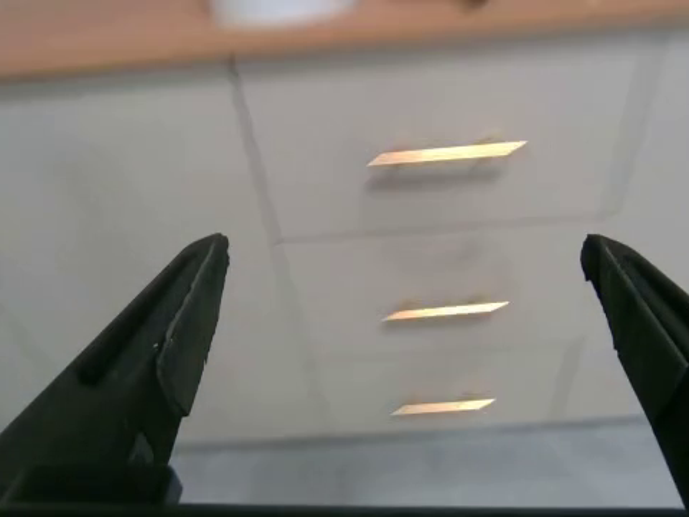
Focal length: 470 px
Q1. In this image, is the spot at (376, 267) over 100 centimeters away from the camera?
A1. no

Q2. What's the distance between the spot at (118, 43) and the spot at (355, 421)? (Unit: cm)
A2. around 63.7 centimeters

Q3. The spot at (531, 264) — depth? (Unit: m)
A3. around 0.562 meters

